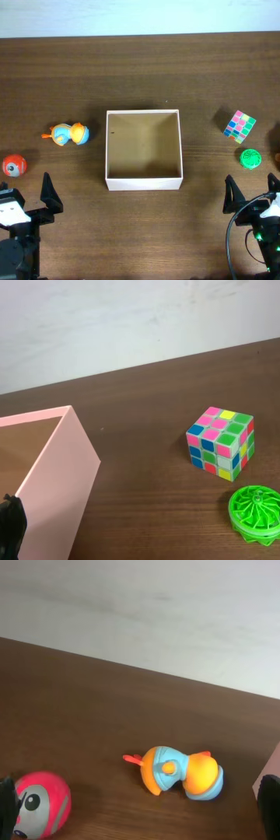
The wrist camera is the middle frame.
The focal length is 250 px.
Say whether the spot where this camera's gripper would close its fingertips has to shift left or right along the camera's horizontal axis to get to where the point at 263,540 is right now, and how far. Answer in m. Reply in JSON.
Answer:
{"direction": "right", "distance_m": 0.105}

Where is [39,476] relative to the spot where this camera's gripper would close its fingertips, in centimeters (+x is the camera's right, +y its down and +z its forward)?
(-9.5, 1.7, 14.0)

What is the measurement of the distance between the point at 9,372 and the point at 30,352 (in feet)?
0.32

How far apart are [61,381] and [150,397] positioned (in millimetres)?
307

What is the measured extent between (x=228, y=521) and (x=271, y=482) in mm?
67

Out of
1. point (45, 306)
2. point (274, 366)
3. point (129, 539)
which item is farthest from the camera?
point (45, 306)

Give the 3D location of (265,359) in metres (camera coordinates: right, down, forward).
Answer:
(0.245, -0.119, 0.483)

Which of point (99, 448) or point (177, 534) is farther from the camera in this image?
point (99, 448)

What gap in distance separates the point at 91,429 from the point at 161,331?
0.28 m

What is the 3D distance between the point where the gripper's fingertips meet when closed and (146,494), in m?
0.22

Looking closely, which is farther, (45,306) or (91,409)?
(45,306)

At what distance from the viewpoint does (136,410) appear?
46.2cm

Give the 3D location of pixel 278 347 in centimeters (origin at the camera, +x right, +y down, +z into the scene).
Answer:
(28.6, -15.0, 50.9)

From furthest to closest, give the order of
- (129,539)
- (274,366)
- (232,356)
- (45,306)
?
1. (45,306)
2. (232,356)
3. (274,366)
4. (129,539)

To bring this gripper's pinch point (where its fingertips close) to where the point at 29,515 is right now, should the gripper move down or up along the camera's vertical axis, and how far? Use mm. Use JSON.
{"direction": "down", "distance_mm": 46}

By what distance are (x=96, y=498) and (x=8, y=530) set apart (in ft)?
0.80

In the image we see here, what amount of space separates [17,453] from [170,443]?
0.23m

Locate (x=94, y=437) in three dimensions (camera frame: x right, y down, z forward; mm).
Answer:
(-77, 30, 430)

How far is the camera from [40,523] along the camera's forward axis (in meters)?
0.23

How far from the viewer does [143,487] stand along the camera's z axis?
1.033ft

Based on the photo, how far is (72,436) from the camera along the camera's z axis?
0.30 metres

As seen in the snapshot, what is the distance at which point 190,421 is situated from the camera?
1.285 feet

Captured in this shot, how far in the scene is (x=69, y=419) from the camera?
0.30 metres

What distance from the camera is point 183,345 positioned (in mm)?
581

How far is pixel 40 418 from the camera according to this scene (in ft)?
1.10

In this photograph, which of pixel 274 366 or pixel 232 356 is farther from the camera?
pixel 232 356

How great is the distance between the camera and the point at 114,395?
21.01 inches
